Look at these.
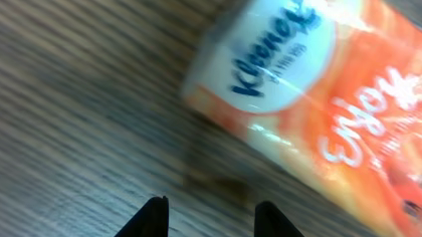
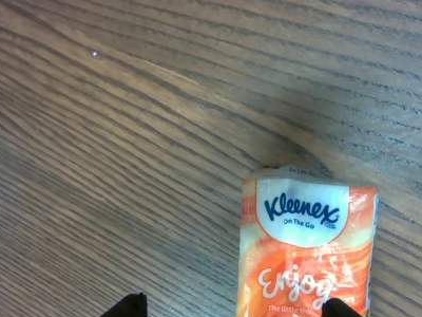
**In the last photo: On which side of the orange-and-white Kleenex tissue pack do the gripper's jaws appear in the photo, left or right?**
Left

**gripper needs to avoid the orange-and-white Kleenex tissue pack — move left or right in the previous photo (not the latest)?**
Left

